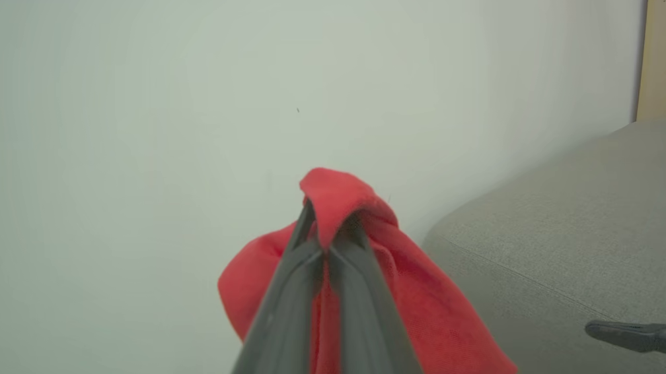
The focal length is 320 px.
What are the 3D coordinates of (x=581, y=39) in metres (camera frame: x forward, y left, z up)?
(0.970, -0.766, 0.457)

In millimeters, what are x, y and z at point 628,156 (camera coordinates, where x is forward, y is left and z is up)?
(751, -708, 73)

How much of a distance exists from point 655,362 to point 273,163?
1.960 feet

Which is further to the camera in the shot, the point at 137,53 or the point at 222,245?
the point at 222,245

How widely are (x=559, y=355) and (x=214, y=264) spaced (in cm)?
56.1

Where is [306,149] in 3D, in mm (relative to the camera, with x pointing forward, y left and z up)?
(627, 51, 74)

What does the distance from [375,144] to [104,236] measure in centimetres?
53.4

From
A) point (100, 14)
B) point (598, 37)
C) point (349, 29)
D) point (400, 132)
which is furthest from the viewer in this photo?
point (598, 37)

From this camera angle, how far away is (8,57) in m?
0.392

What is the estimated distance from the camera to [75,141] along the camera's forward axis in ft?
1.476

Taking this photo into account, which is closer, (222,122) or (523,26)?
(222,122)

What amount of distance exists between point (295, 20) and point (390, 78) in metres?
0.232

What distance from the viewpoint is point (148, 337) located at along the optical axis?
55.0 centimetres

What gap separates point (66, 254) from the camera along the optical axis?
1.540ft

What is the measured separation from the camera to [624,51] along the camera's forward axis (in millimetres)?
1113

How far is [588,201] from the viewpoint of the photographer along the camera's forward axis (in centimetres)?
58.8

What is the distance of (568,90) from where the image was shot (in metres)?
0.993

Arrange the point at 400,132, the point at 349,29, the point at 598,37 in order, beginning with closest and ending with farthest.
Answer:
1. the point at 349,29
2. the point at 400,132
3. the point at 598,37

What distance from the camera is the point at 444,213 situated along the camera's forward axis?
0.844 meters

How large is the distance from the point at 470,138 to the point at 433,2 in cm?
34.2

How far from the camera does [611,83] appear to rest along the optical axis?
1.114 m

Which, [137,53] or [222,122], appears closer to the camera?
[137,53]

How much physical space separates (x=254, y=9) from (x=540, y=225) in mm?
610
